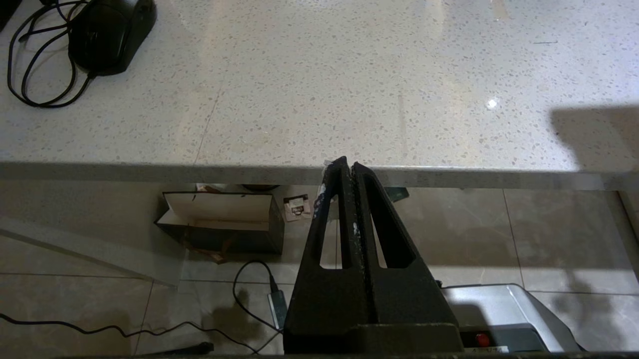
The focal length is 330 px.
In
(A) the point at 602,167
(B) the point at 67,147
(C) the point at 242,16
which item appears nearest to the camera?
(A) the point at 602,167

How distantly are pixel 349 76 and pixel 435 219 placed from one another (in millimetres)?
871

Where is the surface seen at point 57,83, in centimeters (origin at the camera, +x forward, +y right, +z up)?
(36.0, -29.7, 11.5)

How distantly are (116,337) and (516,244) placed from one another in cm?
133.6

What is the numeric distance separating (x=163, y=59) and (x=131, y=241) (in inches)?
26.81

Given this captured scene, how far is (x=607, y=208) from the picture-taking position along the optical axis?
1119mm

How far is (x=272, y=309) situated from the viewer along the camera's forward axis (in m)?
1.040

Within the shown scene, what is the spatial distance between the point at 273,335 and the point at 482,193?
854 mm

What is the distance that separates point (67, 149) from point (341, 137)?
0.272 meters

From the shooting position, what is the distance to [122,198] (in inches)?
33.52

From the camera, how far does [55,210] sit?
0.665m

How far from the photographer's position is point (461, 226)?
3.548 ft

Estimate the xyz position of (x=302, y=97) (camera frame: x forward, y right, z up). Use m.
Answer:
(0.328, -0.018, 0.089)

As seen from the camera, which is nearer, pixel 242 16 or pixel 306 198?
pixel 242 16

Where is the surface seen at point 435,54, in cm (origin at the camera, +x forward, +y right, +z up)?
(34.1, 12.1, 13.9)

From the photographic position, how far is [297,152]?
300 millimetres

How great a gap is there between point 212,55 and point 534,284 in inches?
44.00

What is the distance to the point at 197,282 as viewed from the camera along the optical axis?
1.098 m

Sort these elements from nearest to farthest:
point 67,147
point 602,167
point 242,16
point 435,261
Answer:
point 602,167, point 67,147, point 242,16, point 435,261

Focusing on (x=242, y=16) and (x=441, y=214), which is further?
(x=441, y=214)

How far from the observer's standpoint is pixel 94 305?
1.080 m

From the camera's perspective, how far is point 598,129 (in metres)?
0.297

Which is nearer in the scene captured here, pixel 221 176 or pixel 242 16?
pixel 221 176
